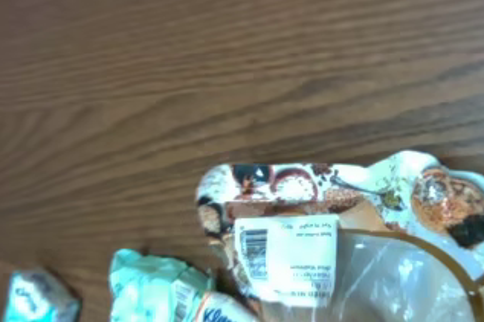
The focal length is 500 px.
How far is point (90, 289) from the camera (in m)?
0.365
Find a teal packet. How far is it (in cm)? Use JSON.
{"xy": [158, 286], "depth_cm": 29.1}
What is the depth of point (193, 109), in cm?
28.9
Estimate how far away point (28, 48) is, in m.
0.367
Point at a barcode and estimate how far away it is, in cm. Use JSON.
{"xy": [252, 237], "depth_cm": 22.5}
